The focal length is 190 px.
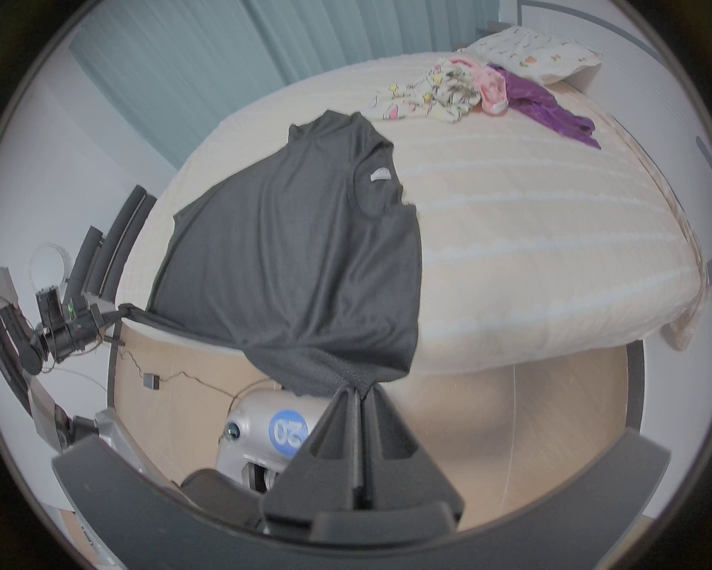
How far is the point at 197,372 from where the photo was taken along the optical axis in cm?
74.4

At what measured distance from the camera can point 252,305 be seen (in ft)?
0.803

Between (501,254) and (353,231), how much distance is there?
0.177 metres

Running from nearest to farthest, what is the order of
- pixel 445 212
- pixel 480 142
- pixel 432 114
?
1. pixel 445 212
2. pixel 480 142
3. pixel 432 114

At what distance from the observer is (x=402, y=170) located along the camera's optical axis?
26.3 cm

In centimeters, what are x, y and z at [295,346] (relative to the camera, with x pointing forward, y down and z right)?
(20.3, 6.8, -6.6)

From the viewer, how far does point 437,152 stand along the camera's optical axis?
260mm

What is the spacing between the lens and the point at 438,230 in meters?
0.212

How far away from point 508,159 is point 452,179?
11.9cm

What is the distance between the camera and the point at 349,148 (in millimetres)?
302

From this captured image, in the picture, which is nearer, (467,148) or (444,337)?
(444,337)

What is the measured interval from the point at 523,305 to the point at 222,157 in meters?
0.891

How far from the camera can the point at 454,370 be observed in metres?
0.194

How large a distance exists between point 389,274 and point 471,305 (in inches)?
3.60

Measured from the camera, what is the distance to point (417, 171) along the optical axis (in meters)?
0.254

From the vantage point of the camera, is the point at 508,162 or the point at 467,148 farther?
the point at 467,148

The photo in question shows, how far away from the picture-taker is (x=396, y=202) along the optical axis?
9.29 inches

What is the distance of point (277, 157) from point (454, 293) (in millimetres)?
450

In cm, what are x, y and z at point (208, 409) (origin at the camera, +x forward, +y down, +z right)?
(65.7, 57.6, -68.4)

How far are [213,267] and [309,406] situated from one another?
32.9 centimetres

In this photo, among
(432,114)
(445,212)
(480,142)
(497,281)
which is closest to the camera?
(497,281)

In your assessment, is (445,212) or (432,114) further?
(432,114)

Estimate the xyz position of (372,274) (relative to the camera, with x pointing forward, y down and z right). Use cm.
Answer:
(21.5, -1.2, 1.9)
